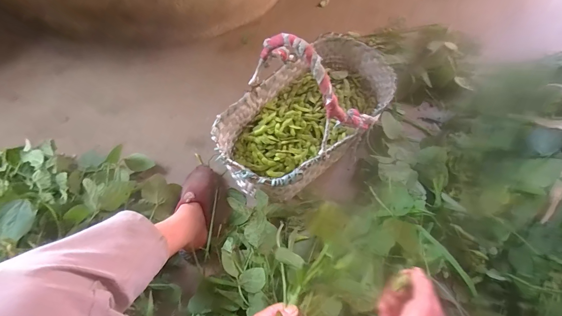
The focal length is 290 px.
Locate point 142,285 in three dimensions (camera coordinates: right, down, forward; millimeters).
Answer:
(-226, 209, 482)

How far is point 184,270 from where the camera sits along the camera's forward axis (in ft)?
2.28

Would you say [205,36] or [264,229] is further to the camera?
[205,36]

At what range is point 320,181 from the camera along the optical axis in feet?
2.58

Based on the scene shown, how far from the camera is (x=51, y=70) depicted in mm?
1109

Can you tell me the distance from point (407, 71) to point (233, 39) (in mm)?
619

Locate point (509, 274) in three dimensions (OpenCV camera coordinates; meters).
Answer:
(0.477, 0.245, 0.617)

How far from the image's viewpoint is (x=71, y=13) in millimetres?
1057

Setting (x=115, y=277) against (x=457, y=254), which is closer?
(x=115, y=277)

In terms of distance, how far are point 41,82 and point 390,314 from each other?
132.9cm

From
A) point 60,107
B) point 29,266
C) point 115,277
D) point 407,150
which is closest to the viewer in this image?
point 29,266

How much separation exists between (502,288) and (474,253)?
0.10 meters

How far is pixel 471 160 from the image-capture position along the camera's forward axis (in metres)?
0.70

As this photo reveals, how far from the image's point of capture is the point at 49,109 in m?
1.01

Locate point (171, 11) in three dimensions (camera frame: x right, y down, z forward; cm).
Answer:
(-35.7, -47.8, 96.5)

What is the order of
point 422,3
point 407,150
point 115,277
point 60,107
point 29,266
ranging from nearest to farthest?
point 29,266
point 115,277
point 407,150
point 60,107
point 422,3

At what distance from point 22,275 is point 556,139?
3.058 feet

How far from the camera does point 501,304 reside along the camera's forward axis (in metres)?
0.63

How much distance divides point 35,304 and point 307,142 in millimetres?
605

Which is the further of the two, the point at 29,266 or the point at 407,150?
the point at 407,150

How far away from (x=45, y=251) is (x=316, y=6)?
1209 mm

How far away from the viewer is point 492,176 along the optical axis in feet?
2.17

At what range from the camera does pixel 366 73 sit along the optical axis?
89.4 cm
